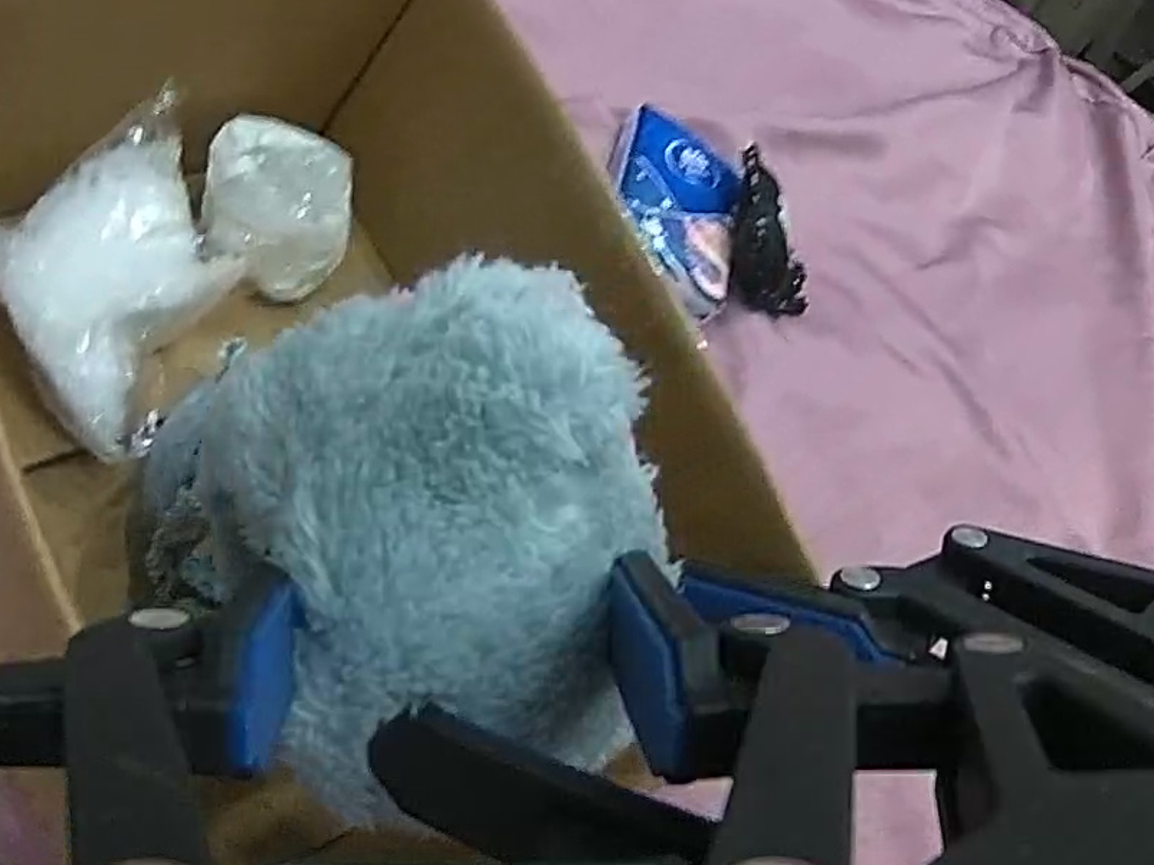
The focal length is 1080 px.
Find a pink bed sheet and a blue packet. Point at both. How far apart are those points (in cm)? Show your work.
Pink bed sheet: at (1049, 331), depth: about 50.1 cm
Blue packet: at (681, 189), depth: about 38.9 cm
Difference across the image: about 23.2 cm
Depth difference = 50.1 - 38.9 = 11.2 cm
Distance = sqrt(difference across the image^2 + depth difference^2) = sqrt(23.2^2 + 11.2^2) = 25.8 cm
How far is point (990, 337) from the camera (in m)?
0.471
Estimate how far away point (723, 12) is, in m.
0.487
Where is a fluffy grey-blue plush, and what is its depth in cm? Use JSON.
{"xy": [433, 455], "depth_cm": 13.7}
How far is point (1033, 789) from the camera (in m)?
0.064
